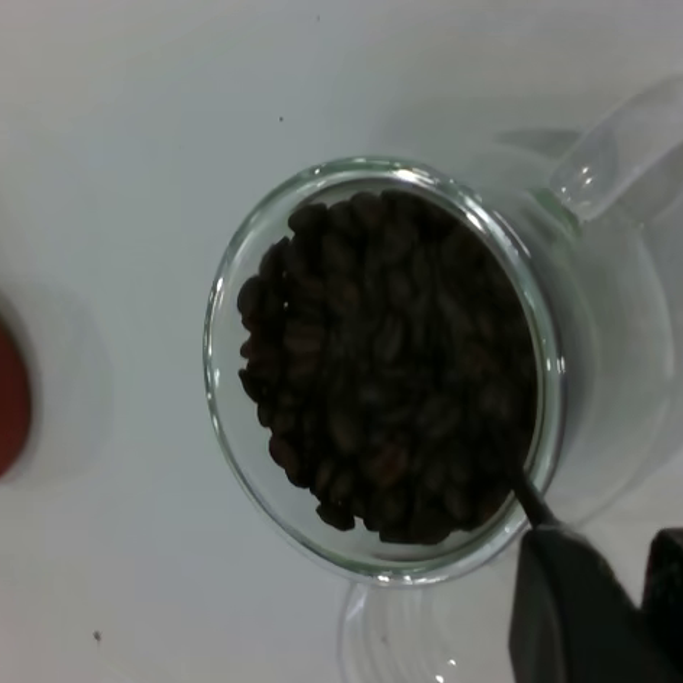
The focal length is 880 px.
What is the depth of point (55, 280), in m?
0.367
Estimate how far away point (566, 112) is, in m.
0.223
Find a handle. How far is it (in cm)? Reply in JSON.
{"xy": [657, 143], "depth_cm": 21.0}
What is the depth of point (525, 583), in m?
0.121
